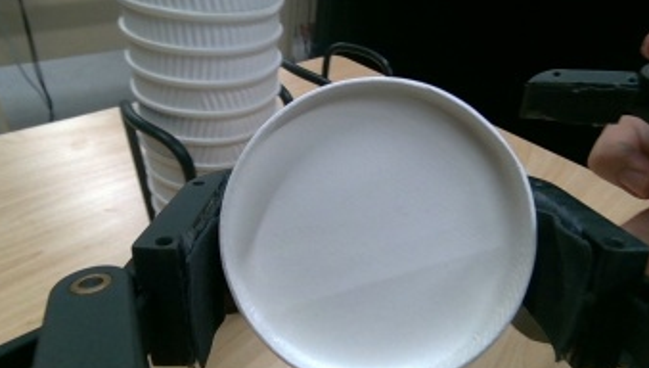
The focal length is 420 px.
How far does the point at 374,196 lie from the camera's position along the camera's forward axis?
0.285ft

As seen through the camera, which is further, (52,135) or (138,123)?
(52,135)

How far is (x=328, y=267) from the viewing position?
87 millimetres

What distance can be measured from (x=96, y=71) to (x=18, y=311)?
2.159m

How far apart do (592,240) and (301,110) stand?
58mm

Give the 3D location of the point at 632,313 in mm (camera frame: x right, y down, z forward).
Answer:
(52, 22, 69)

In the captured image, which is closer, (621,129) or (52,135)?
(621,129)

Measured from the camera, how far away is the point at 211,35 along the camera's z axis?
182 mm

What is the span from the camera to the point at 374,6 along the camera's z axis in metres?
1.434

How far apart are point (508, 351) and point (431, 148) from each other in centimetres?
24.0

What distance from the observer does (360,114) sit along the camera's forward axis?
3.34 inches

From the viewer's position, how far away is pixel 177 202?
0.086 m

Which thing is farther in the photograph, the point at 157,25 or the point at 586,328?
the point at 157,25

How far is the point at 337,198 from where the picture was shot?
3.42 inches

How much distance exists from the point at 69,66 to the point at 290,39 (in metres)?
1.137

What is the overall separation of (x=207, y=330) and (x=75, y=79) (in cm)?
230.6

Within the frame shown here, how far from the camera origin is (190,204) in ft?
0.279

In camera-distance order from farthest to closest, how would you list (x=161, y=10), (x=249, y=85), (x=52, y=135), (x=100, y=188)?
(x=52, y=135) > (x=100, y=188) > (x=249, y=85) > (x=161, y=10)

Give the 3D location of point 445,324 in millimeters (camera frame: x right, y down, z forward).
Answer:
(25, 29, 84)

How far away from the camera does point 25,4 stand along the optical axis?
1231 millimetres

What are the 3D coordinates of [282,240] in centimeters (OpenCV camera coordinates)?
(-0.9, 1.2, 8.7)

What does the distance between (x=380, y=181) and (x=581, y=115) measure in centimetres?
13.6

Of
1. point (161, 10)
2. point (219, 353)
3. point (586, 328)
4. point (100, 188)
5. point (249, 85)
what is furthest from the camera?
point (100, 188)
